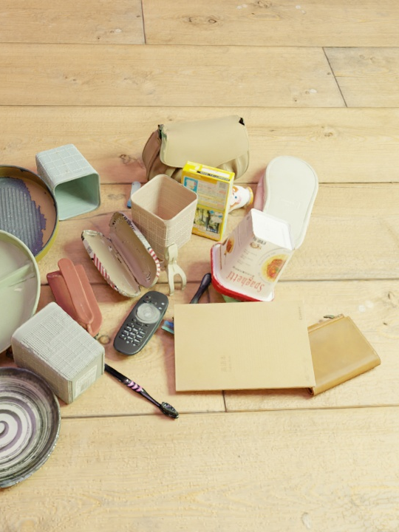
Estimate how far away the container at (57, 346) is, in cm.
100.9
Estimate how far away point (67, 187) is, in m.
1.214
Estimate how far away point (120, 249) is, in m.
1.113
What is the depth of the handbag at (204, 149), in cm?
127.6
